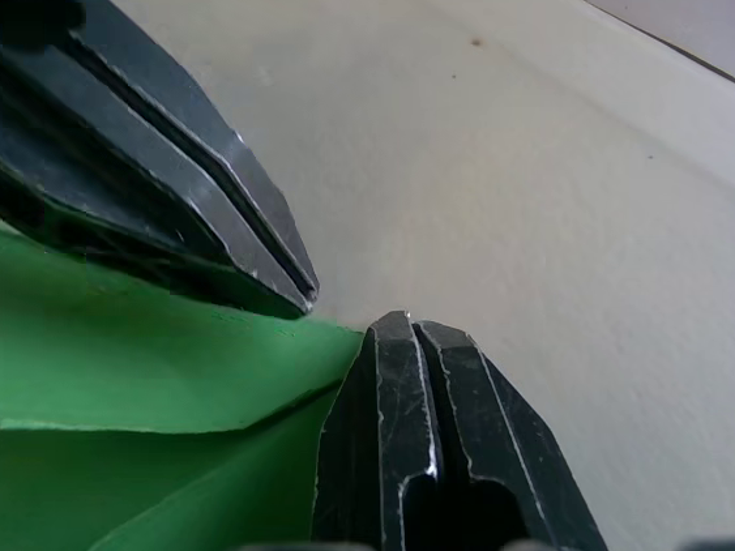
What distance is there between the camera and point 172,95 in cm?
7.7

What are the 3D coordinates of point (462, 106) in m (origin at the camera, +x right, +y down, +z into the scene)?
(0.025, -0.045, 0.134)

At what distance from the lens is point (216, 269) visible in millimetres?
81

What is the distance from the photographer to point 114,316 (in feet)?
0.299

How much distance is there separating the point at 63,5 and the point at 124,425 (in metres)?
0.061

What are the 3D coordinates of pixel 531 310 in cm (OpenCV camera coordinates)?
(3.5, 0.7, 10.8)

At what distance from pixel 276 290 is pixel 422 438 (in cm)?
3.8

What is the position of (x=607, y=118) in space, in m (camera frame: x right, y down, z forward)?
(0.065, -0.042, 0.135)

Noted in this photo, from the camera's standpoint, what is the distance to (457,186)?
0.403ft

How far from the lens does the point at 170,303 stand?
97 millimetres

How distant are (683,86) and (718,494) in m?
0.111

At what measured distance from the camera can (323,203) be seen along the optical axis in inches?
4.66

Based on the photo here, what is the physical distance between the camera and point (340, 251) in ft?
0.371

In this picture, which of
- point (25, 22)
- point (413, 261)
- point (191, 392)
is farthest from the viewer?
point (413, 261)

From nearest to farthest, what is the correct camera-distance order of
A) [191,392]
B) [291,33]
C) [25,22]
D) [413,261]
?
[25,22], [191,392], [413,261], [291,33]

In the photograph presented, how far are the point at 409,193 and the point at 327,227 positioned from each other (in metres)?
0.022

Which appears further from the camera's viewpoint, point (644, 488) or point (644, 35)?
point (644, 35)

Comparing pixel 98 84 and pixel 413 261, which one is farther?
pixel 413 261

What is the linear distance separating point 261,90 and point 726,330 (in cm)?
12.4

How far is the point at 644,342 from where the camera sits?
0.105 meters

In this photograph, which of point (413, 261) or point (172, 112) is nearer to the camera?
point (172, 112)

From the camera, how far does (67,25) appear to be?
0.068m

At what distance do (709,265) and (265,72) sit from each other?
120 mm
